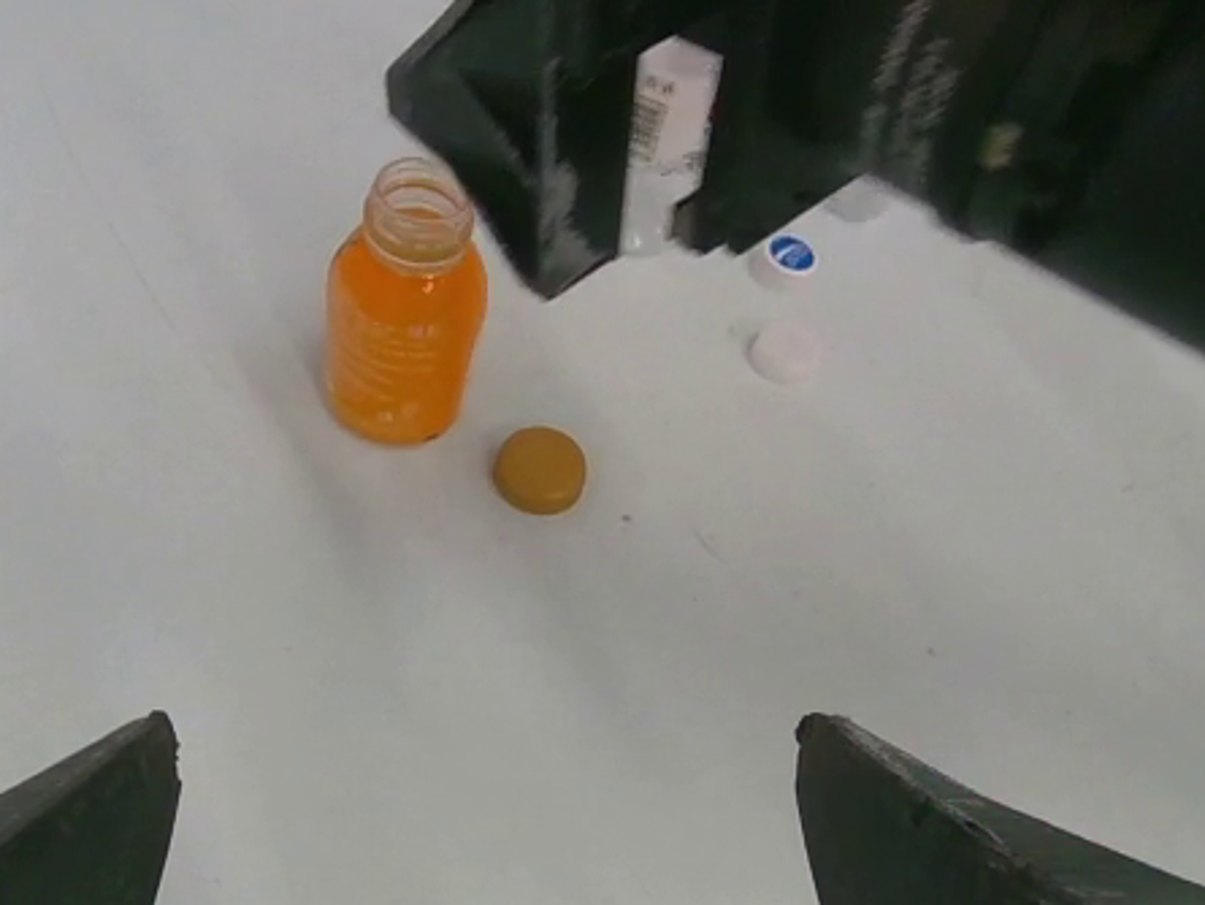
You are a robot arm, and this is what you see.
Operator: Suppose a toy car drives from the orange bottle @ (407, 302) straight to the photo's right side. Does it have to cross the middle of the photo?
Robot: Yes
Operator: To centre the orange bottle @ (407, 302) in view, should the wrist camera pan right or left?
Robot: Left
